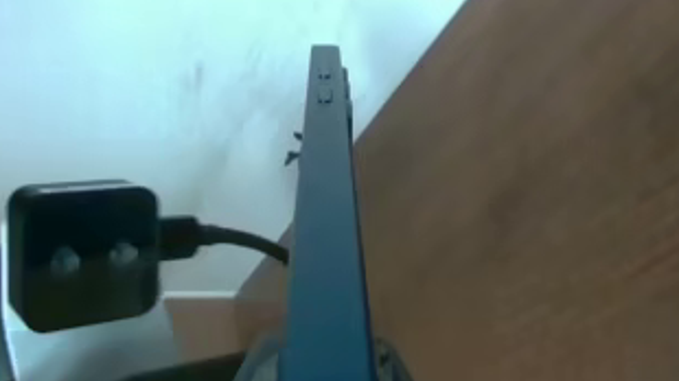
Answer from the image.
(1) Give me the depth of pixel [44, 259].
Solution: 21.9 centimetres.
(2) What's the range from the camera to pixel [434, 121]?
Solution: 55.4 centimetres.
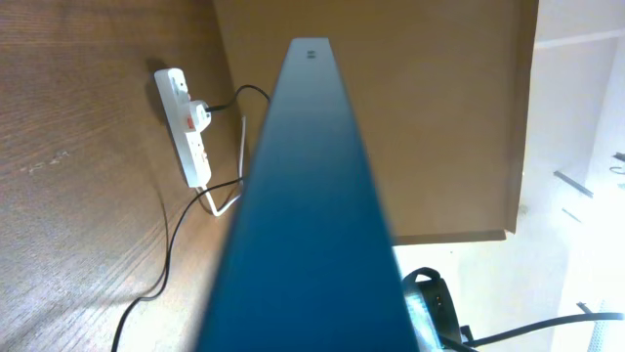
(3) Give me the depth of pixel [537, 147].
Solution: 259.8 centimetres.
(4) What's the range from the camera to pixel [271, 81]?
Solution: 88.6 centimetres.
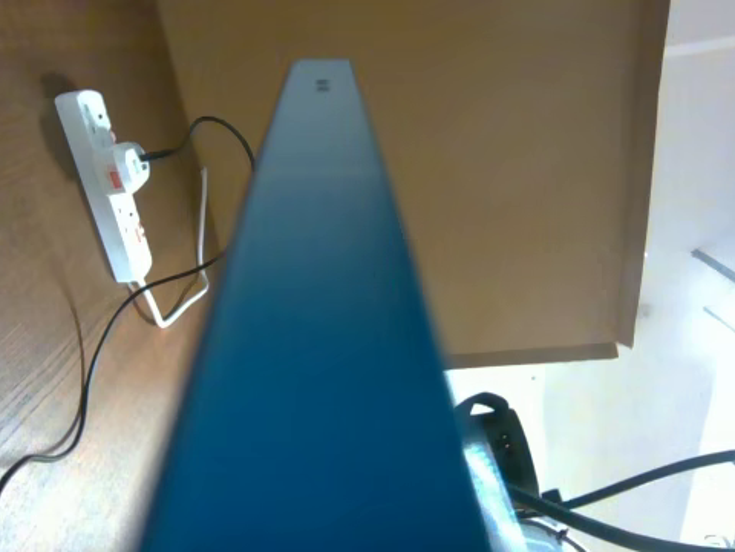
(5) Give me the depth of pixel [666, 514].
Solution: 367.1 centimetres.
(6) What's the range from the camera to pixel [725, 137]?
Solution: 259.0 centimetres.
